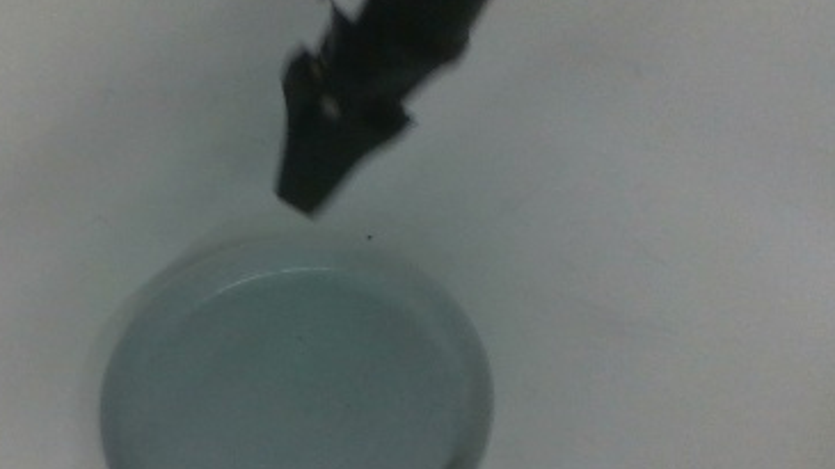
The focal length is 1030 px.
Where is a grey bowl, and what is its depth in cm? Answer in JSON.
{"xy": [298, 390], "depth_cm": 52.6}
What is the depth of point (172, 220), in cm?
61.7
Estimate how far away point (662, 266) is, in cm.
56.2
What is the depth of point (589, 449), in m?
0.498
